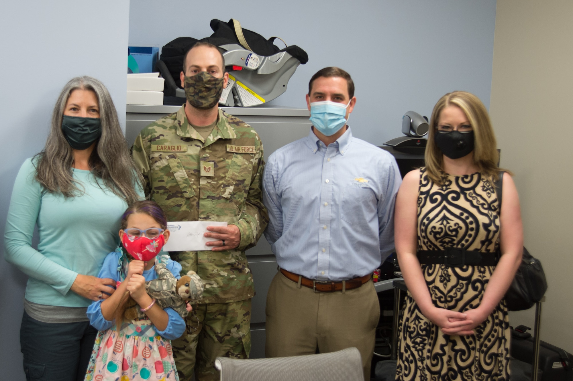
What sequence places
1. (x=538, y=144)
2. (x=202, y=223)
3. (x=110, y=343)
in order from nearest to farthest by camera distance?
1. (x=110, y=343)
2. (x=202, y=223)
3. (x=538, y=144)

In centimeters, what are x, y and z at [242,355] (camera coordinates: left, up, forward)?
(19, -72, 213)

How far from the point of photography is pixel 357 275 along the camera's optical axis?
207 centimetres

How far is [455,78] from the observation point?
373cm

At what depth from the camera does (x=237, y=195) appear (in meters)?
2.12

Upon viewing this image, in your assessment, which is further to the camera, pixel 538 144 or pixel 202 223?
pixel 538 144

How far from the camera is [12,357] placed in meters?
2.03

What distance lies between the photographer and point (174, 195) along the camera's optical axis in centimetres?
206

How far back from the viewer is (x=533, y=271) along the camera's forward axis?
203 cm

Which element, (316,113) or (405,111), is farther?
(405,111)

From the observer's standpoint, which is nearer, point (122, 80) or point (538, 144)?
point (122, 80)

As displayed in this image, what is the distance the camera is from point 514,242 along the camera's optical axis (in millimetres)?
1823

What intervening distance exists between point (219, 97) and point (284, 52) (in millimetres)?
863

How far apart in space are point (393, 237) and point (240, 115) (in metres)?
1.05

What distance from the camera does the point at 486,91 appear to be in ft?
12.5

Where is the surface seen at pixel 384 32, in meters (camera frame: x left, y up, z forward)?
(-0.70, 1.13, 3.53)

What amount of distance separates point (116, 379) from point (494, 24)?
11.7 feet

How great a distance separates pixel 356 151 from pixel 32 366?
150 centimetres

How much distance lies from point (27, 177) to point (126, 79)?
587 mm

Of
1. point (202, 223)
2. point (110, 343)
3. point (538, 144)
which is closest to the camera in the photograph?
point (110, 343)

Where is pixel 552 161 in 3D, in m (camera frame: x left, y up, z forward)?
(-1.75, 0.19, 3.23)

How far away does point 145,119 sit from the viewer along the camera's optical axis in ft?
8.16

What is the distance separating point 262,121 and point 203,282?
3.33 feet
